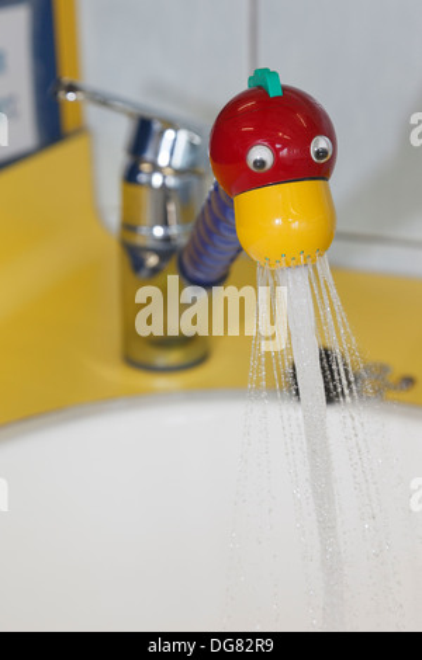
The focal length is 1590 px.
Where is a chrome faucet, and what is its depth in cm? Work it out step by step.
Pixel: (155, 216)
Edge pixels: (146, 107), (166, 368)
Apparent size = sqrt((166 - 146)^2 + (368 - 107)^2) = 262 px
Actual size ≈ 13.3 cm
Depth = focal length * actual size / apparent size = 1590 * 13.3 / 262 = 80.7 cm
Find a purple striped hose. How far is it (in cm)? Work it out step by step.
Pixel: (211, 242)
Edge pixels: (200, 285), (222, 190)
Apparent size = sqrt((222 - 200)^2 + (285 - 190)^2) = 98 px
Actual size ≈ 4.4 cm
Depth = focal length * actual size / apparent size = 1590 * 4.4 / 98 = 71.4 cm
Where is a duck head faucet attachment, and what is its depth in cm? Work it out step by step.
Pixel: (277, 170)
Edge pixels: (259, 69), (293, 264)
Apparent size = sqrt((293 - 259)^2 + (264 - 69)^2) = 198 px
Actual size ≈ 7.6 cm
Depth = focal length * actual size / apparent size = 1590 * 7.6 / 198 = 61.0 cm
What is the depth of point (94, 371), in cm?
84.5
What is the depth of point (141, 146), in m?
0.788
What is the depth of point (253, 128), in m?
0.607
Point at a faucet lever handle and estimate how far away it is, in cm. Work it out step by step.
Pixel: (148, 128)
Edge pixels: (56, 80), (207, 160)
Apparent size = sqrt((207 - 56)^2 + (160 - 80)^2) = 171 px
Actual size ≈ 8.4 cm
Depth = focal length * actual size / apparent size = 1590 * 8.4 / 171 = 78.1 cm
